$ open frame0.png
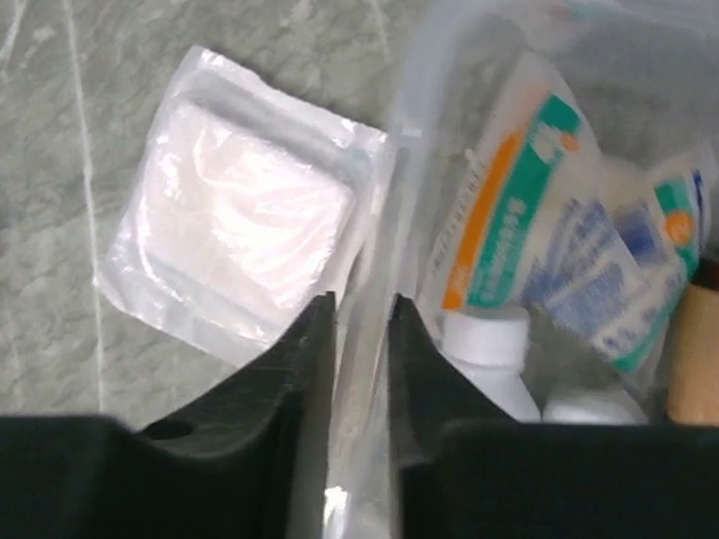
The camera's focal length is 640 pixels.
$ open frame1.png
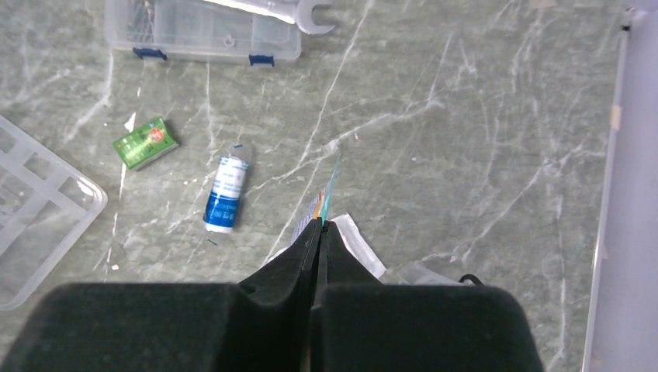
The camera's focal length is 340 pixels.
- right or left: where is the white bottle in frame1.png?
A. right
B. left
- B
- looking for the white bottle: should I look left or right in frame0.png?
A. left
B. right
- B
